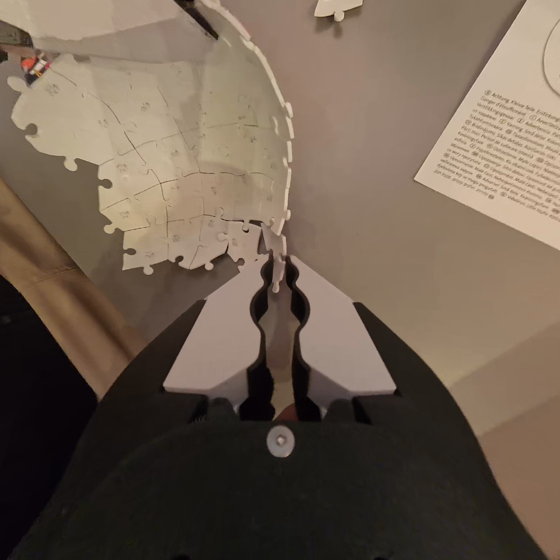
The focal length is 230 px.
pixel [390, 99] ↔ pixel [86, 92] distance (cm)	16.1
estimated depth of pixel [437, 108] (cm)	13.4
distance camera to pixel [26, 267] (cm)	21.2
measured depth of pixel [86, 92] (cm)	11.3
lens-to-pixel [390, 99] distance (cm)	13.9
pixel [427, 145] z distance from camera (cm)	13.7
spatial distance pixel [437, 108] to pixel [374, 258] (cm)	9.1
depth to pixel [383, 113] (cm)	14.0
